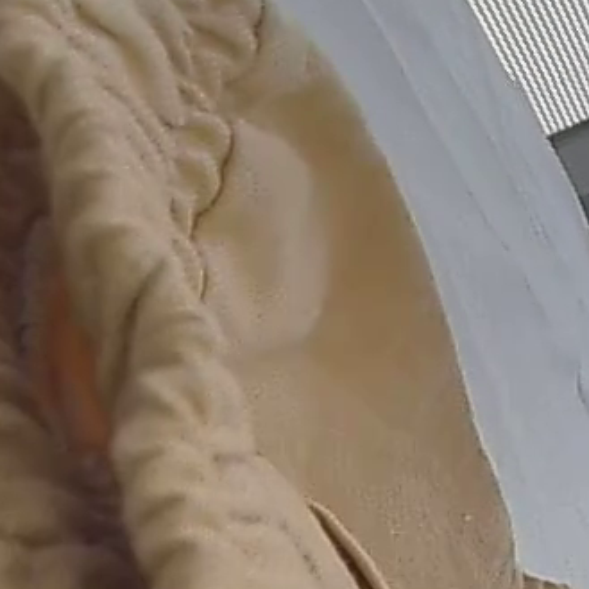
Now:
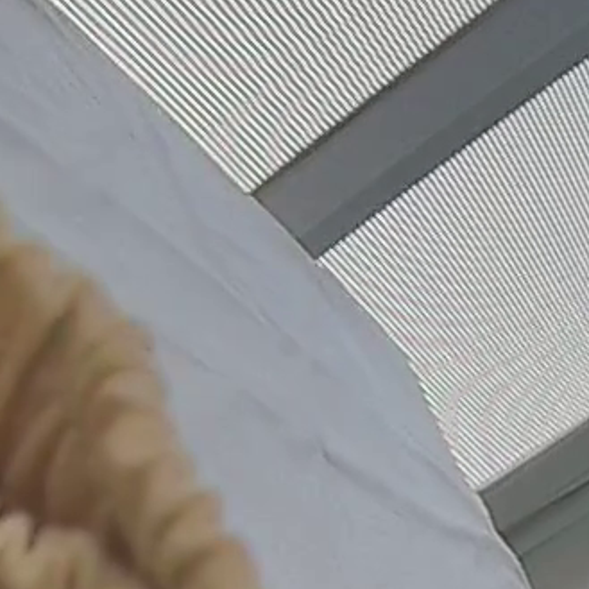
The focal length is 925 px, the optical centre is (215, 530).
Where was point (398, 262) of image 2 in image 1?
out of view
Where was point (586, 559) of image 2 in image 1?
out of view
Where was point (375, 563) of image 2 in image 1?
out of view
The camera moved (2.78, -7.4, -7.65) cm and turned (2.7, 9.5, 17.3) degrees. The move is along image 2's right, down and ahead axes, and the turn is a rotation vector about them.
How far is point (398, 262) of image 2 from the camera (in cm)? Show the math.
Same point in image 1: out of view, so can't triangulate
Depth ≈ 161.2 cm
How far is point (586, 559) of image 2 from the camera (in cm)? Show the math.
Same point in image 1: out of view, so can't triangulate
Depth ≈ 211.8 cm
